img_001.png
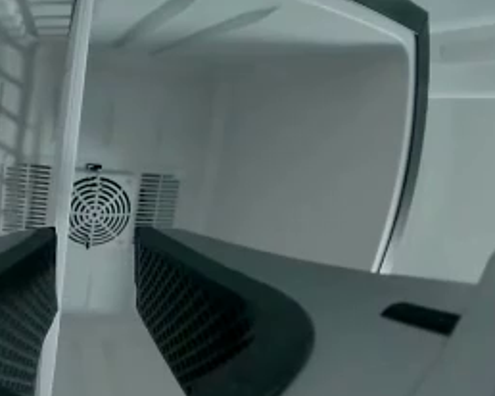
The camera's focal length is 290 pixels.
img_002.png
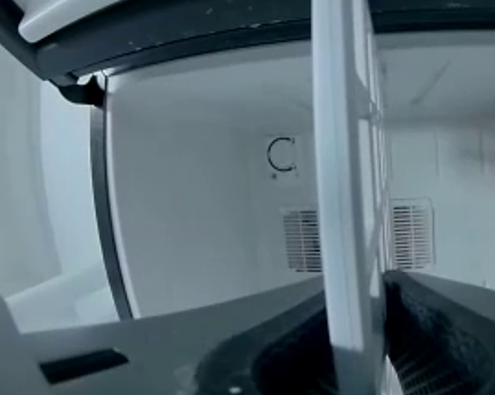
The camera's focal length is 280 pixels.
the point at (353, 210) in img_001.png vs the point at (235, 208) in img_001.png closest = point at (353, 210) in img_001.png
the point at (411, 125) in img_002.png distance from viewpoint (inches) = 10.5
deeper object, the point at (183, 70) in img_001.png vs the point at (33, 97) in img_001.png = point at (183, 70) in img_001.png
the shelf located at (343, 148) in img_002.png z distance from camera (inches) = 2.5
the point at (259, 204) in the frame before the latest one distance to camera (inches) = 12.1
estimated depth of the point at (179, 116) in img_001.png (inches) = 12.6
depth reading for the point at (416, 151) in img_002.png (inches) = 10.8
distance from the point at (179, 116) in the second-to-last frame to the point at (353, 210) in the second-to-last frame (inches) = 7.8
